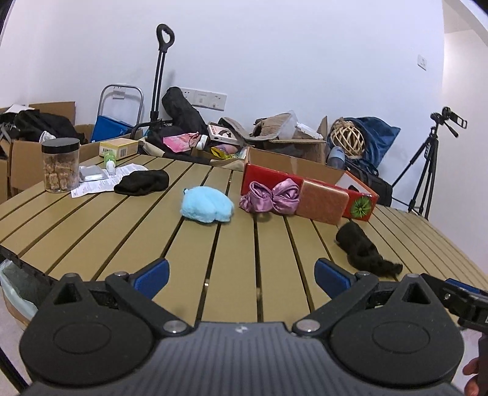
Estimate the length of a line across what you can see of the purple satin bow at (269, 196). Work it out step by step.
Physical span: about 11.2 cm
Edges: (242, 196), (298, 196)
Span in pixels = 298 - 242 = 56 px
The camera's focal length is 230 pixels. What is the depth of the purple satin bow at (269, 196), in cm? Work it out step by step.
Distance = focal length * physical span / span in pixels = 230 * 11.2 / 56 = 46.0 cm
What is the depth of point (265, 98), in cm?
111.3
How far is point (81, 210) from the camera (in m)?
0.305
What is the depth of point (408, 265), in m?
0.346
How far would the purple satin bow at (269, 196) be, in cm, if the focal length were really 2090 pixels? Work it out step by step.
Distance = focal length * physical span / span in pixels = 2090 * 11.2 / 56 = 418.0 cm
